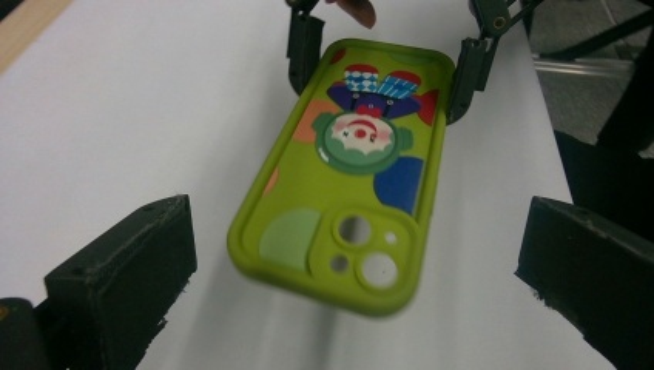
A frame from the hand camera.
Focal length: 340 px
Find the real distance, not the image one, between pixel x=341, y=256 and pixel x=619, y=47. Report lengths in centimeters. 164.1
Where in the image do you see the case, and how far from the camera (in centimeters)? x=347, y=191, 14.1 cm
Say the depth of pixel x=454, y=137. Report lengths in centimeters. 26.9
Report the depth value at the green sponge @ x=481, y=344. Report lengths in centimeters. Not in this picture
